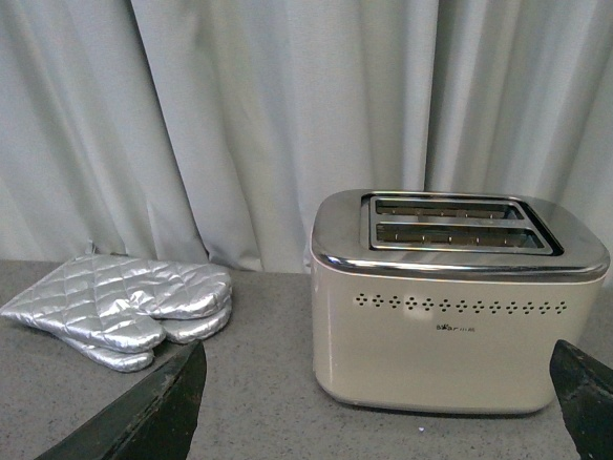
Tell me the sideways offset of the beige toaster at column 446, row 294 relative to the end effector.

Right 7.8 centimeters.

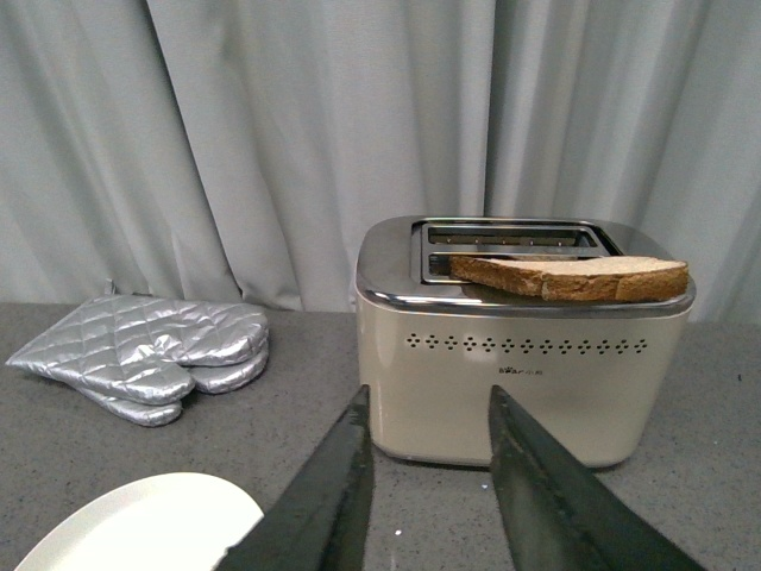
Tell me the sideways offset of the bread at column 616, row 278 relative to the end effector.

Right 12.0 centimeters.

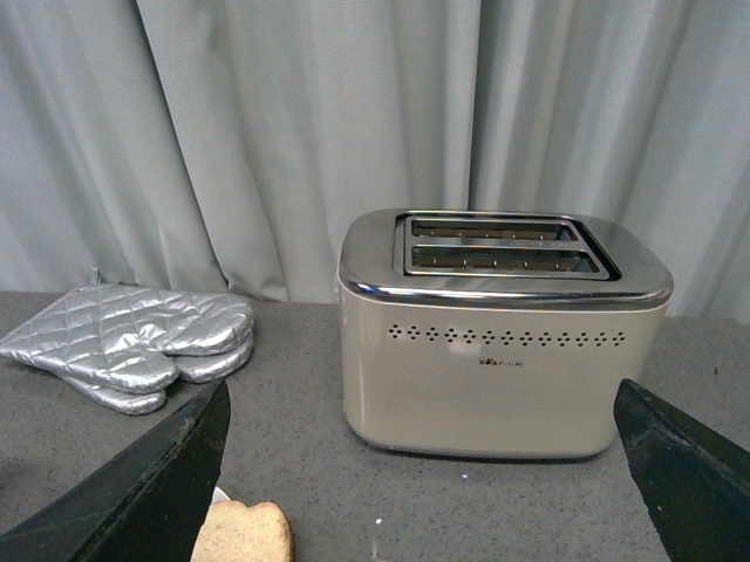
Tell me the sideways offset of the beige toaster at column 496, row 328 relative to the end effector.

Right 7.7 centimeters.

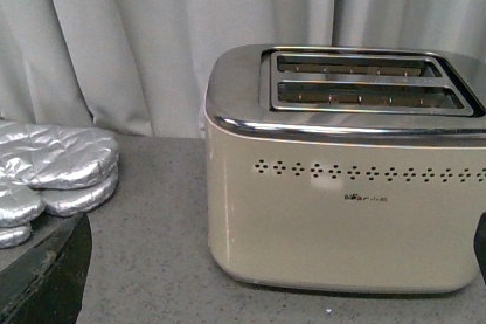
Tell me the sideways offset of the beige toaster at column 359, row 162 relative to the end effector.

Right 7.9 centimeters.

